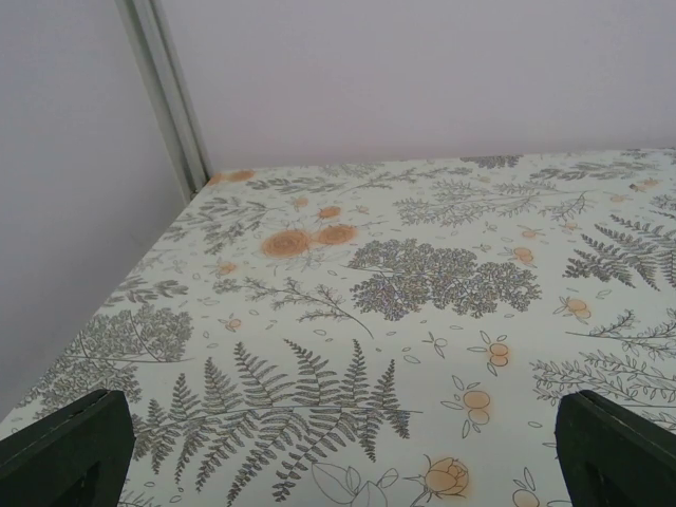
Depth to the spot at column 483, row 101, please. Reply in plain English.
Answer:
The picture puts the spot at column 483, row 101 at a depth of 17.2 inches.
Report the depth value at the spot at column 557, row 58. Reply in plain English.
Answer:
The distance from the camera to the spot at column 557, row 58 is 15.8 inches.
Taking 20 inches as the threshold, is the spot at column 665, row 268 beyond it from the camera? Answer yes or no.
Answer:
No.
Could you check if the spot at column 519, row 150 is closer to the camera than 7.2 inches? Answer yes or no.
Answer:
No.
